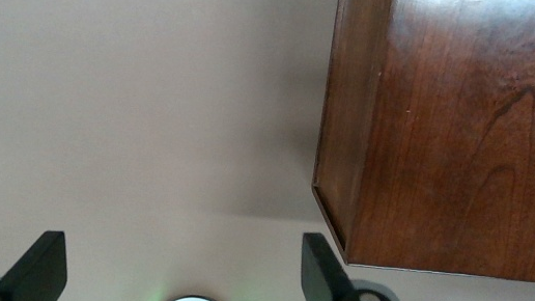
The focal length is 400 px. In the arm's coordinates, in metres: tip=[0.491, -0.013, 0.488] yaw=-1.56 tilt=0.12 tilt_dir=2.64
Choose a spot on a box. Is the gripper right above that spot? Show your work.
Box: pixel (445, 119)
Spot straight below the gripper: (219, 82)
Gap right in the image ≈ 0.249 m
Gap up in the image ≈ -0.014 m
Image right, in the arm's axes = (cos(yaw), sin(yaw)) = (cos(-1.56), sin(-1.56)) = (0.011, -1.000)
Image up, in the arm's axes = (-sin(yaw), cos(yaw)) = (1.000, 0.011)
Move = gap right * image right + gap up * image up = 0.249 * (0.011, -1.000) + (-0.014) * (1.000, 0.011) = (-0.011, -0.249) m
Goal = tip + move = (0.491, -0.013) + (-0.011, -0.249) = (0.480, -0.262) m
Length of the move = sqrt((-0.011)^2 + (-0.249)^2) = 0.249 m
Lined up (within 0.02 m)? 0.249 >= 0.02, so no
